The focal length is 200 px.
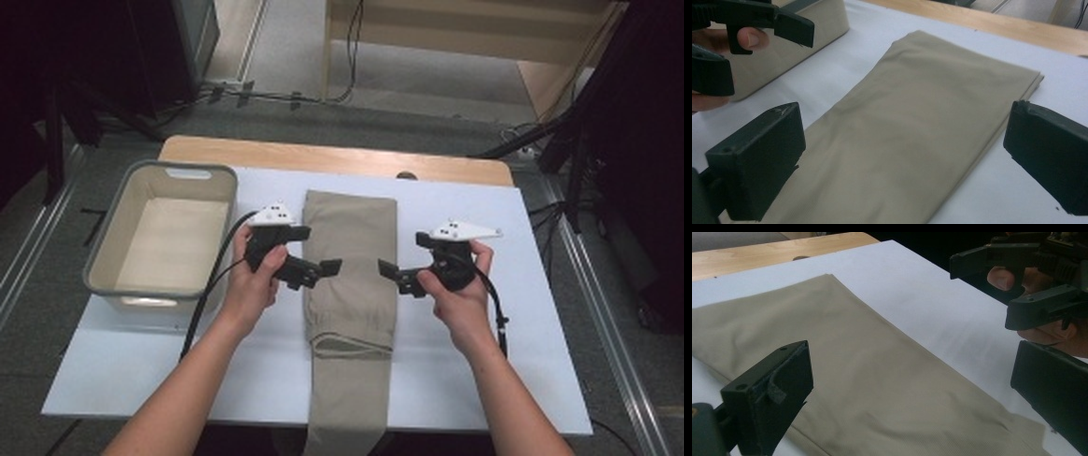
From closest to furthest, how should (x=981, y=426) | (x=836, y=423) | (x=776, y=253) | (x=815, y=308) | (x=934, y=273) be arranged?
(x=836, y=423) < (x=981, y=426) < (x=815, y=308) < (x=776, y=253) < (x=934, y=273)

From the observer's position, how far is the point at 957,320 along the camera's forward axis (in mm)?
343

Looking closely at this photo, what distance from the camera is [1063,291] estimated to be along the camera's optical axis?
0.445 feet

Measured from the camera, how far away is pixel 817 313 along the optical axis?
0.261 meters

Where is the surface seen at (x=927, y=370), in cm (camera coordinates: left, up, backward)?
(-4.6, -3.2, -24.7)

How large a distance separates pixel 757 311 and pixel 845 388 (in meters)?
0.140

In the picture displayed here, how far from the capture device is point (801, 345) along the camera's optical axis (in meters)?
0.088

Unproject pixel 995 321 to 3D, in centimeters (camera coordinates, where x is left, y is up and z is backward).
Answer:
(-19.6, 4.3, -37.7)

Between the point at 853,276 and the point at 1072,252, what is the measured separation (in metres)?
0.282

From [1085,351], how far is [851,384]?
9.18 inches

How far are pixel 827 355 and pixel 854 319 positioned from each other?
0.072 meters

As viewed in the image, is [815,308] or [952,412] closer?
[952,412]

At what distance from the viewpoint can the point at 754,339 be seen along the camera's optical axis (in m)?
0.208

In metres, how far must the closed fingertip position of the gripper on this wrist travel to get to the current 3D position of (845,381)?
0.114

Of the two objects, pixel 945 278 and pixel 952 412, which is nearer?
pixel 952 412

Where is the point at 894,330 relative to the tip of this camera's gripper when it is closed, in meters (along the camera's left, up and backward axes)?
(0.004, 0.021, -0.168)

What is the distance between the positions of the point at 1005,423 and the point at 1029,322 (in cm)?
14.2

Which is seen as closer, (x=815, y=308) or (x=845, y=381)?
(x=845, y=381)

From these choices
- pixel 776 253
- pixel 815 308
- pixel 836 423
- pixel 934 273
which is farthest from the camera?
pixel 934 273

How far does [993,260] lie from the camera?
20.8 cm

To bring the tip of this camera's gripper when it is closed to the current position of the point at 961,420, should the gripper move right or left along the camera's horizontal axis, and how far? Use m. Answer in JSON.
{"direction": "right", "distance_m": 0.065}

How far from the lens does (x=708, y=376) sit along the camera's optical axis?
0.170 m

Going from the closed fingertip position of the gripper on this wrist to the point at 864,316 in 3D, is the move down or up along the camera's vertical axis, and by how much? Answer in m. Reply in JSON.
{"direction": "up", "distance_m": 0.040}

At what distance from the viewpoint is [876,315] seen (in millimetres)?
290

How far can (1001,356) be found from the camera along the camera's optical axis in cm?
31.0

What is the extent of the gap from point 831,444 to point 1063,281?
23.3 cm

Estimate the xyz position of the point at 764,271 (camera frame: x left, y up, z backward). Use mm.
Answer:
(179, 104, -287)
